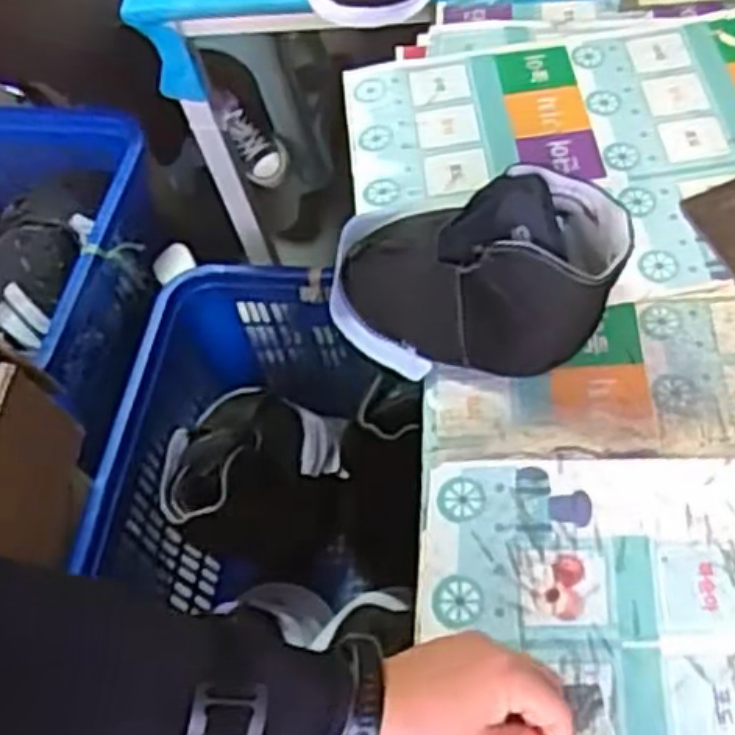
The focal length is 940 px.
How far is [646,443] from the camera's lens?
799mm

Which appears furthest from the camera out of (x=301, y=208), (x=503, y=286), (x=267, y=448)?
(x=301, y=208)

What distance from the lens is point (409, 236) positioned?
2.944 ft

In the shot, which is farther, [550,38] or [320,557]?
[320,557]

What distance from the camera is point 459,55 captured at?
107.0cm

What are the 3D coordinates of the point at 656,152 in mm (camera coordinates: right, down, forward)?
(315, -235, 985)

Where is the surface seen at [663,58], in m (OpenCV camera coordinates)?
(0.348, -0.363, 1.050)

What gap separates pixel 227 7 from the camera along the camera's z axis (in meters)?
1.206

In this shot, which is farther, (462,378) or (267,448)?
(267,448)

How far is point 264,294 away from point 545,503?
2.579 feet

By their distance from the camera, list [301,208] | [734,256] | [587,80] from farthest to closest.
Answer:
[301,208] > [587,80] > [734,256]

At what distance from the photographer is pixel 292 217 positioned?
1.927 m

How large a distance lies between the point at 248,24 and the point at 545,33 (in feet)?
1.305

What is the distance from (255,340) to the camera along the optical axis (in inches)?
62.13

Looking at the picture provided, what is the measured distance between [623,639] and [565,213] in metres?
0.397

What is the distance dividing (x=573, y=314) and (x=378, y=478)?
2.449 feet

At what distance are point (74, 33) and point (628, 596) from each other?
4.229 ft

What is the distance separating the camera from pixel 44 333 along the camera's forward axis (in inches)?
59.91

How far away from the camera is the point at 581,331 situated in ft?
2.758

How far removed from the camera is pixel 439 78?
1.058m

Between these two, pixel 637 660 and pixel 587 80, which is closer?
pixel 637 660

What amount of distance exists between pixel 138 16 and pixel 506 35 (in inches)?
18.95

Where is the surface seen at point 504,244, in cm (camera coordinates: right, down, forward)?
(11.4, -10.3, 77.0)
